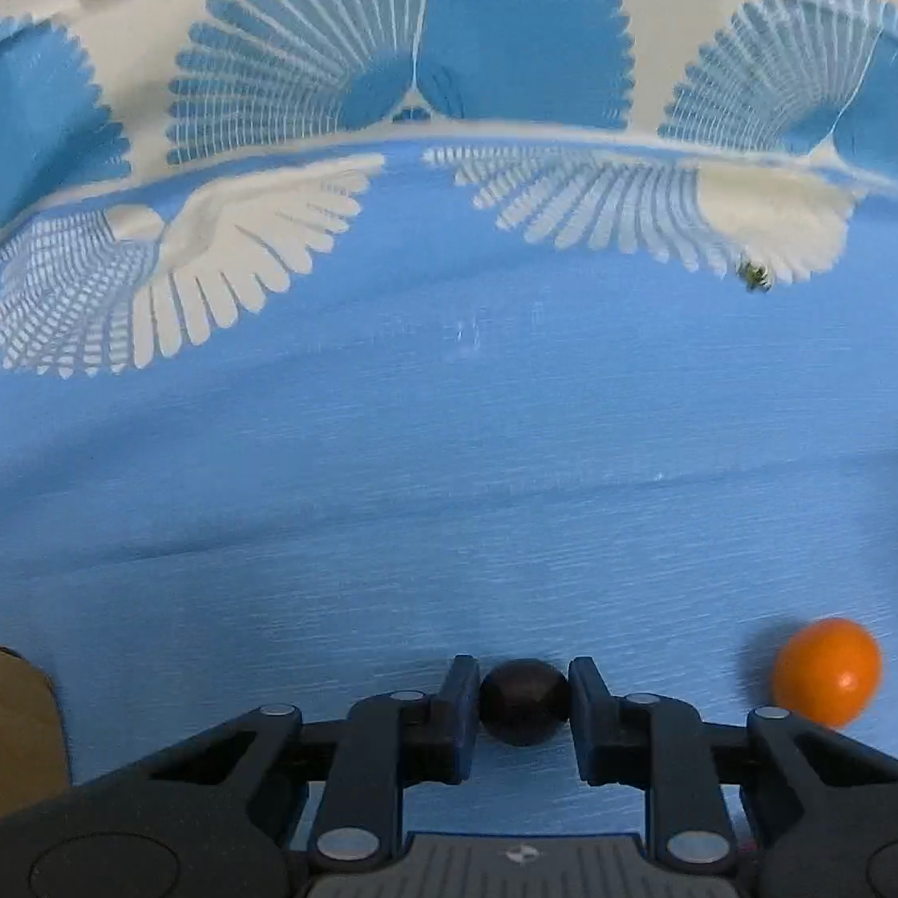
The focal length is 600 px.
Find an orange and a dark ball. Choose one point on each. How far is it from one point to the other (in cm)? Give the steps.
Orange: at (826, 676), depth: about 15.7 cm
Dark ball: at (523, 705), depth: about 13.9 cm
Offset in the image plane: about 8.9 cm
Depth offset = 15.7 - 13.9 = 1.8 cm
Distance = sqrt(offset in the image plane^2 + depth offset^2) = sqrt(8.9^2 + 1.8^2) = 9.1 cm
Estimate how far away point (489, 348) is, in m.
0.227
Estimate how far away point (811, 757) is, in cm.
8.3
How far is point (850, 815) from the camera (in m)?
0.060
